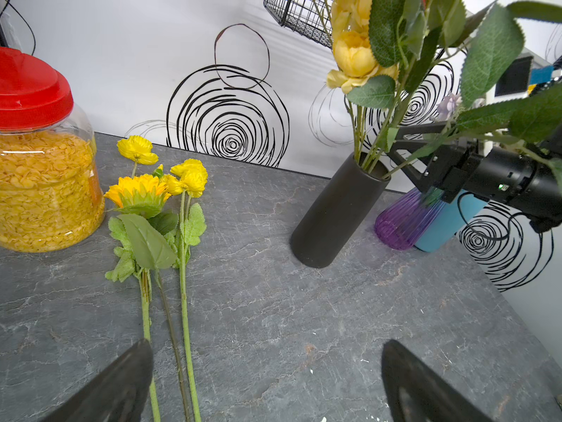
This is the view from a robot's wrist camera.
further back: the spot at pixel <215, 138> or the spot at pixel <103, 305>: The spot at pixel <215, 138>.
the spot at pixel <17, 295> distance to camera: 26.8 centimeters.
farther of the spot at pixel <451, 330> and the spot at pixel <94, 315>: The spot at pixel <451, 330>.
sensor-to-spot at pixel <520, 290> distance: 68.6 centimeters.
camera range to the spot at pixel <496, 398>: 44.5 centimeters.
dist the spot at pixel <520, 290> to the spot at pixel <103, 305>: 98.0 centimeters.
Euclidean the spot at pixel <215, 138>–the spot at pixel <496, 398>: 76.3 centimeters.
